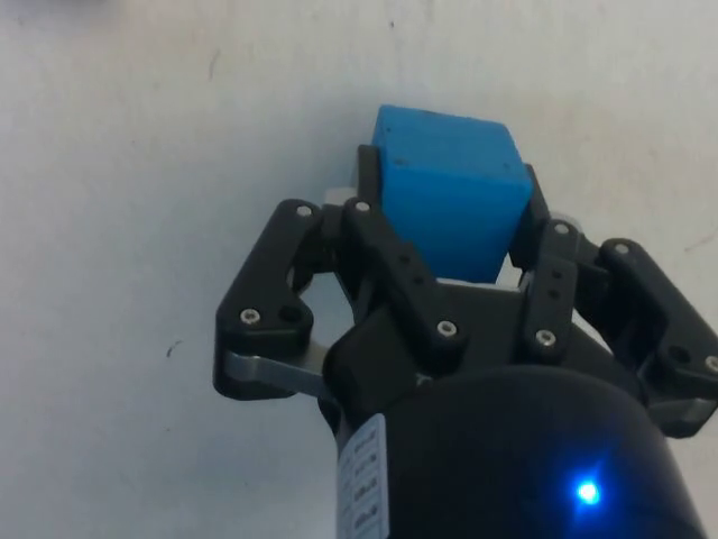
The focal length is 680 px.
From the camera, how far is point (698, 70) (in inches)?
12.25

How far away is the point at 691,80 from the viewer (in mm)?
314

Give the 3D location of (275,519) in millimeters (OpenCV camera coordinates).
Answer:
(-62, 171, 493)

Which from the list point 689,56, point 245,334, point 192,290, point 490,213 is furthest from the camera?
point 192,290

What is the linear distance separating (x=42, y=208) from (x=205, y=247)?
8.2 centimetres

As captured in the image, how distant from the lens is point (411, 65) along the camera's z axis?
0.308 meters

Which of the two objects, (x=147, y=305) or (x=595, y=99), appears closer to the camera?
(x=595, y=99)

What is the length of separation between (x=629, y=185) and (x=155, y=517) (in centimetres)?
38.3

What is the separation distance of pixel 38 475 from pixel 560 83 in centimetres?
40.7

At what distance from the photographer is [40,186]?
341mm

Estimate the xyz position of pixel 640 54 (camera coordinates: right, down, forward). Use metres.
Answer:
(0.124, -0.101, 0.307)

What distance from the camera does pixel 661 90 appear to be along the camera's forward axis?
31.6cm

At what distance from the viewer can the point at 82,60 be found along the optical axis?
12.02 inches

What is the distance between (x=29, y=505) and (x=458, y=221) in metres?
0.414

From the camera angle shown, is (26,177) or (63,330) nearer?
(26,177)

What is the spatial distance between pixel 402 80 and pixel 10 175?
196mm

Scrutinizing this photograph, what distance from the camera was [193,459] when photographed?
0.456 meters

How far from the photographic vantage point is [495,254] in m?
0.223

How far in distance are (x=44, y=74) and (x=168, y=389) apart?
0.195 metres

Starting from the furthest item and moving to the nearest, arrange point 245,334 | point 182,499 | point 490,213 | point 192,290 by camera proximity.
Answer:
point 182,499 > point 192,290 > point 490,213 > point 245,334

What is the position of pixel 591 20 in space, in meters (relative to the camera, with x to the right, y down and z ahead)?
(0.100, -0.113, 0.298)

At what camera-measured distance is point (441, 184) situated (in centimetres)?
20.7

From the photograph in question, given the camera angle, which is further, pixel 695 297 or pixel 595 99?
pixel 695 297
